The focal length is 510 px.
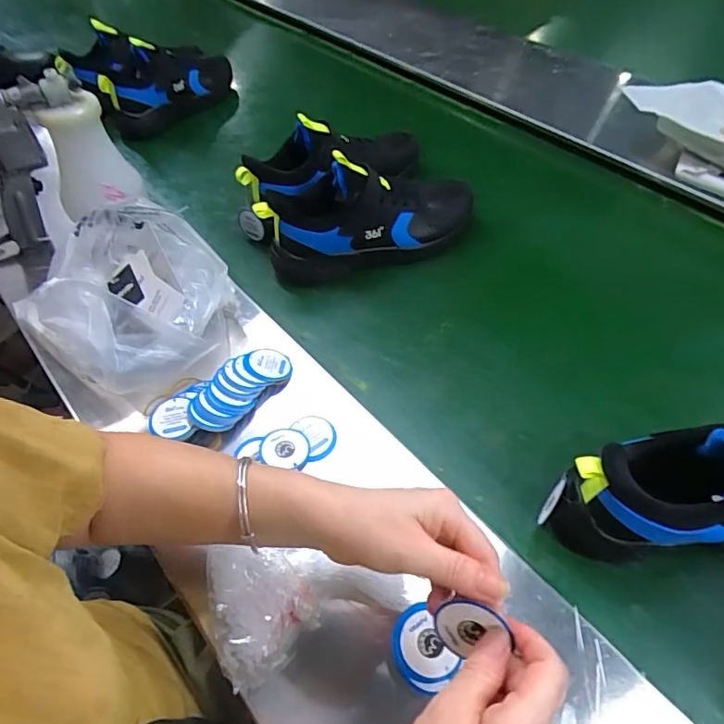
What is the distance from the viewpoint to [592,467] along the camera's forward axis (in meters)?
0.402

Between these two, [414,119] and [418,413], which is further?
[414,119]

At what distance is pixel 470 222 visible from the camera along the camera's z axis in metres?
0.745

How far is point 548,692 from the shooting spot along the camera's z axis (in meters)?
0.261

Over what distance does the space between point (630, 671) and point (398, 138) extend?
2.316 feet

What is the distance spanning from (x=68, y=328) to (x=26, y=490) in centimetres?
28.1

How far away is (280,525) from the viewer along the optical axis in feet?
1.104

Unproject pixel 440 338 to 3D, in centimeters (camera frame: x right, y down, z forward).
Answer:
(9.5, -2.8, 62.2)

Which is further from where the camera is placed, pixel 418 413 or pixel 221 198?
pixel 221 198

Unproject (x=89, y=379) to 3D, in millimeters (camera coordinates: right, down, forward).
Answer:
(-288, 18, 540)

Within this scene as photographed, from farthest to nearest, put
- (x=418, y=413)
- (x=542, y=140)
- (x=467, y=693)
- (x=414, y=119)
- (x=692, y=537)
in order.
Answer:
(x=414, y=119)
(x=542, y=140)
(x=418, y=413)
(x=692, y=537)
(x=467, y=693)

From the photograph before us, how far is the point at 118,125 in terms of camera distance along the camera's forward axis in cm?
86.6

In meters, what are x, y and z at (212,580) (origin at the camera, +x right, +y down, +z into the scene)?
(-0.118, 0.173, 0.405)

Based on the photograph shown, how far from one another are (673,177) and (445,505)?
673 millimetres

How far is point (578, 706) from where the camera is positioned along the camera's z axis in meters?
0.379

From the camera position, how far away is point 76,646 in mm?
261

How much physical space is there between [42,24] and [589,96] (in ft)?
3.882

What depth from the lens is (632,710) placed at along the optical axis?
0.375m

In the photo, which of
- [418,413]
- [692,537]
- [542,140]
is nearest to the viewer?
[692,537]

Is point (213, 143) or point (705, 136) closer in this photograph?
point (705, 136)

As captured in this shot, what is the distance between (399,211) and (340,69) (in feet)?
2.068

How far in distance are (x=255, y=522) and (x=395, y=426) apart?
0.240 m

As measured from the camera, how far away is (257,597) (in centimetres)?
39.1
